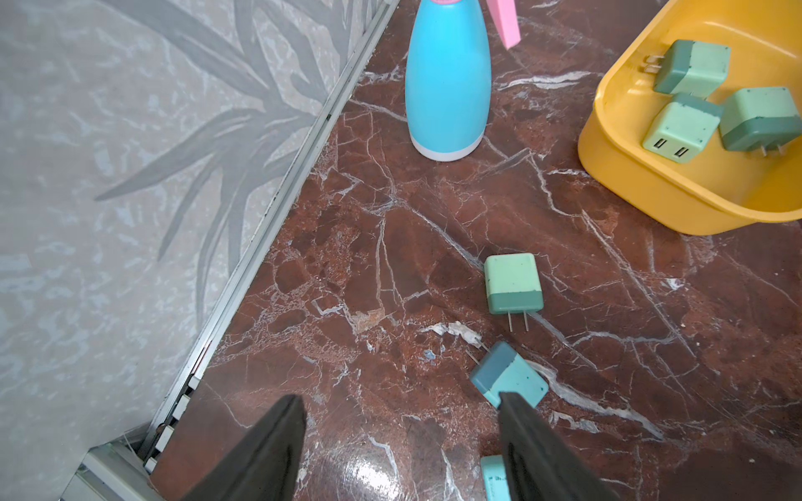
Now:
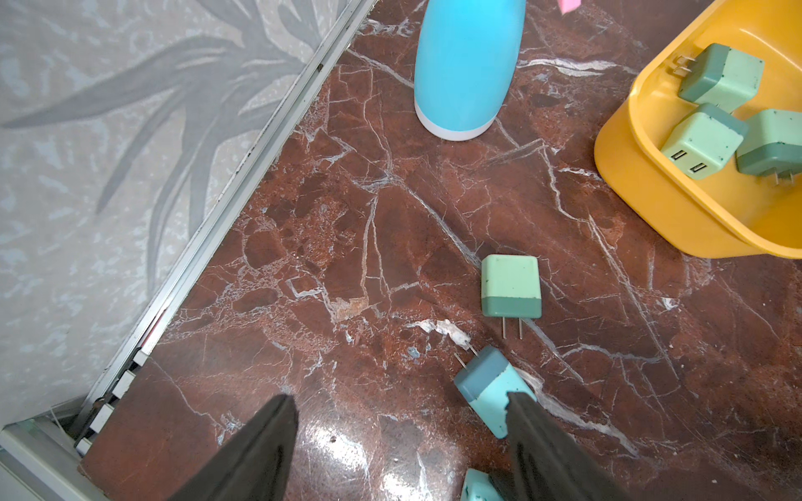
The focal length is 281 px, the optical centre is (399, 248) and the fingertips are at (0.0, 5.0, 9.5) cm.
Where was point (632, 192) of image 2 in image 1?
[617, 184]
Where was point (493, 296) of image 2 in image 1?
[495, 293]
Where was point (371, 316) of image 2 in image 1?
[388, 325]
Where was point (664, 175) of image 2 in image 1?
[640, 164]
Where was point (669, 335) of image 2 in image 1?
[679, 315]
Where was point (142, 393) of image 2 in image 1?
[196, 412]
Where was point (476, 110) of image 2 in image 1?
[462, 132]
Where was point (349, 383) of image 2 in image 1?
[373, 388]
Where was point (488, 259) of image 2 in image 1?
[487, 260]
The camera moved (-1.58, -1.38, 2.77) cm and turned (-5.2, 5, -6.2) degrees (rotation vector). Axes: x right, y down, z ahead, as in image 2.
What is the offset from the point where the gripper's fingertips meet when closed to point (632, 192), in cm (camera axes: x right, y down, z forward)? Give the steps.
Match in image 1: (617, 184)
Lens distortion: small
With the camera's turn undone = (617, 184) rotated by (5.2, -5, 6.2) degrees = (591, 183)
Parallax in x = 591 - 632 = -41 px
Pixels from centre = 591 - 399 = 192 px
Depth = (focal length * move right - pixels from centre * move ahead) / parallax = (281 * (-1.58) - 192 * 2.77) / (-41) = (-443.98 - 531.84) / (-41) = -975.82 / (-41) = 23.8 cm
Right of the camera ≈ 19.8 cm
Down from the camera ≈ -4.5 cm
From the fingertips = (right, down, depth) - fingertips = (19.8, -4.5, 23.8) - (0.0, 5.0, 9.5) = (19.8, -9.5, 14.3) cm
Between the fingers? no
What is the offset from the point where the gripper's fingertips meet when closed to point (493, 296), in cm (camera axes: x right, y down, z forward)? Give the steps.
Match in image 1: (495, 293)
Lens distortion: small
With the camera's turn undone = (495, 293) rotated by (5.2, -5, 6.2) degrees = (464, 275)
Parallax in x = 464 - 493 = -29 px
Pixels from centre = 464 - 399 = 65 px
Depth = (focal length * move right - pixels from centre * move ahead) / parallax = (281 * (-1.58) - 65 * 2.77) / (-29) = (-443.98 - 180.05) / (-29) = -624.03 / (-29) = 21.5 cm
Right of the camera ≈ 7.2 cm
Down from the camera ≈ 3.4 cm
From the fingertips = (right, down, depth) - fingertips = (7.2, 3.4, 21.5) - (0.0, 5.0, 9.5) = (7.2, -1.6, 12.0) cm
Between the fingers? no
